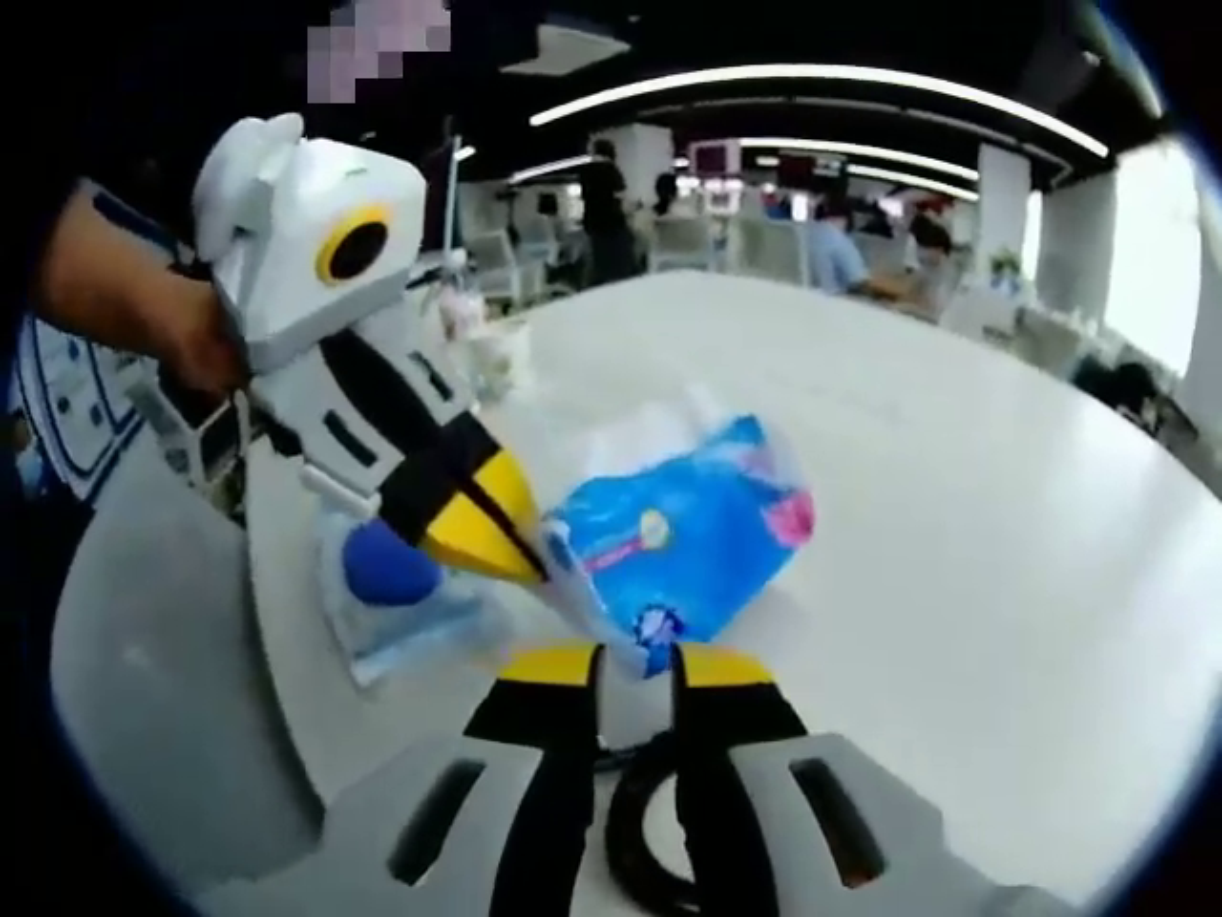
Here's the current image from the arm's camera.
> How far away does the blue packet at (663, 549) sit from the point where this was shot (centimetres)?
It's 15 cm away.
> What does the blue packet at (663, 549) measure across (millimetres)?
Around 69 mm across.
